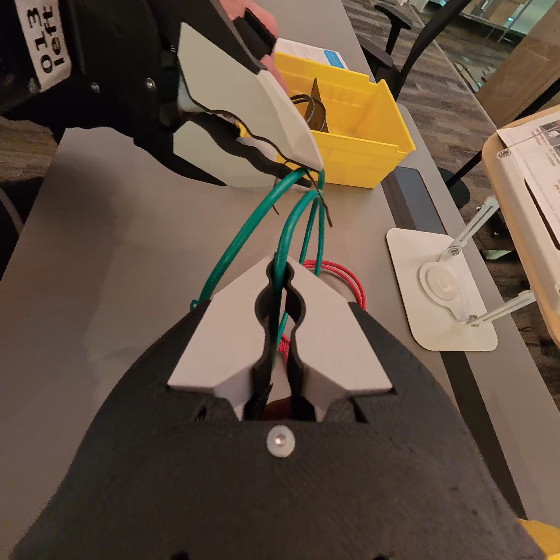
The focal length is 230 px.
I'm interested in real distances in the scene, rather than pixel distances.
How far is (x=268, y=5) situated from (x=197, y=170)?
1157 millimetres

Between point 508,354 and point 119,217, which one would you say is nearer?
point 119,217

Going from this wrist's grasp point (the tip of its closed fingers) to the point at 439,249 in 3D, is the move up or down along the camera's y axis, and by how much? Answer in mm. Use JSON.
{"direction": "up", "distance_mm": 43}

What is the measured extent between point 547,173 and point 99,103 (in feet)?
1.447

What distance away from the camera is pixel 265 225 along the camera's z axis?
0.388 metres

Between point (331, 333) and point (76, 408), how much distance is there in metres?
0.294

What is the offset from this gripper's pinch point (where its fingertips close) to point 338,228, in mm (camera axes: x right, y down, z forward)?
(105, -78, 269)

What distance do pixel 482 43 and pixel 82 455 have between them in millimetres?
5788

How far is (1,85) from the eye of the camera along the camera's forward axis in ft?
0.319

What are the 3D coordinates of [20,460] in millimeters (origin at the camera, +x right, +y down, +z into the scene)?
(-235, 164, 213)

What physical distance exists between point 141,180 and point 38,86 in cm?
27.7

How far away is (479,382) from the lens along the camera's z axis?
35.5cm

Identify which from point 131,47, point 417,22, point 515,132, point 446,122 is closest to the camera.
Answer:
point 131,47

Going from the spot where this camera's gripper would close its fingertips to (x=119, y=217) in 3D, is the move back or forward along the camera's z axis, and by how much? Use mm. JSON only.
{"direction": "forward", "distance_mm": 181}

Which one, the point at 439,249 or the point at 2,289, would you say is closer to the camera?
the point at 2,289

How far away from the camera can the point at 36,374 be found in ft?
0.789

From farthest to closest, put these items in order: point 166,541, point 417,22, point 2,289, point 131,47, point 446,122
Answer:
1. point 417,22
2. point 446,122
3. point 2,289
4. point 131,47
5. point 166,541

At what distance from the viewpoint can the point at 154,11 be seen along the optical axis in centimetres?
11.1

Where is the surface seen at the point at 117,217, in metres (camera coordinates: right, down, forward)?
(-0.231, -0.089, 0.333)

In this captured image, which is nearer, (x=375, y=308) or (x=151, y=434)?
(x=151, y=434)

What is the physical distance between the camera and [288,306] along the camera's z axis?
0.112m

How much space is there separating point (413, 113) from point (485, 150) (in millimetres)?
2491

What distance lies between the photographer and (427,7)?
3.673 m

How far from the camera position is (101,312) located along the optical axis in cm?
27.8

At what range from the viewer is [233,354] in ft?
0.239

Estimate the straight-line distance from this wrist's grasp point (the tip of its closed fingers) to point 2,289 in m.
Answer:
0.333

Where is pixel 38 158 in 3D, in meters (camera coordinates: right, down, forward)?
(-1.178, -0.592, 1.147)
